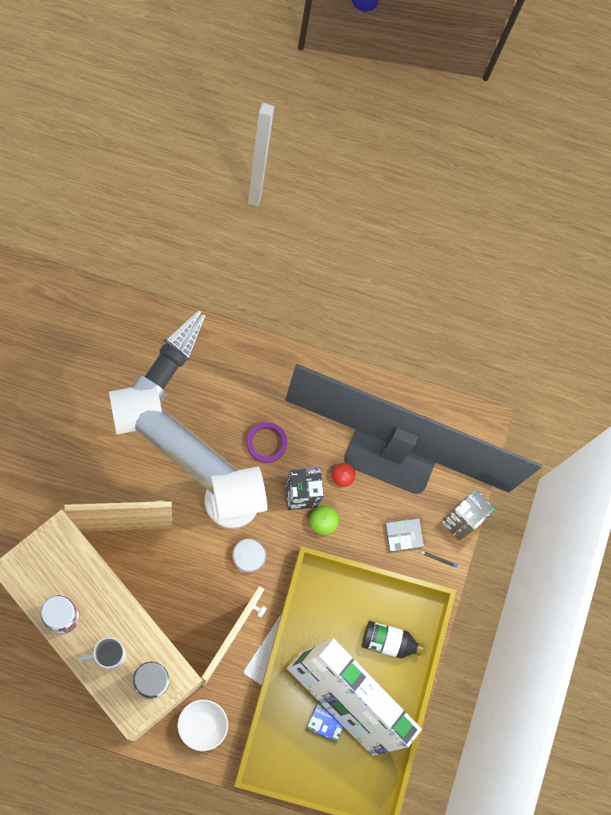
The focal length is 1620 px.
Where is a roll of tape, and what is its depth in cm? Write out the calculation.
Position in the image: (270, 426)
Edge pixels: (266, 422), (266, 462)
Size in pixels = 462 - 422 = 40 px
True size: about 10.4 cm
Distance = focal length * true size / size in pixels = 1620 * 10.4 / 40 = 421.2 cm
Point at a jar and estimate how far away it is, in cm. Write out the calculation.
Position in the image: (151, 680)
Edge pixels: (138, 667), (164, 692)
Size in pixels = sqrt((164 - 138)^2 + (692 - 667)^2) = 36 px
True size: about 7.7 cm
Distance = focal length * true size / size in pixels = 1620 * 7.7 / 36 = 346.5 cm
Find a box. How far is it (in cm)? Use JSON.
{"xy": [304, 489], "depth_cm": 392.1}
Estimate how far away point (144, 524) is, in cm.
396.9
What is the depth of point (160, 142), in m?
5.067
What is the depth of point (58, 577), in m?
3.656
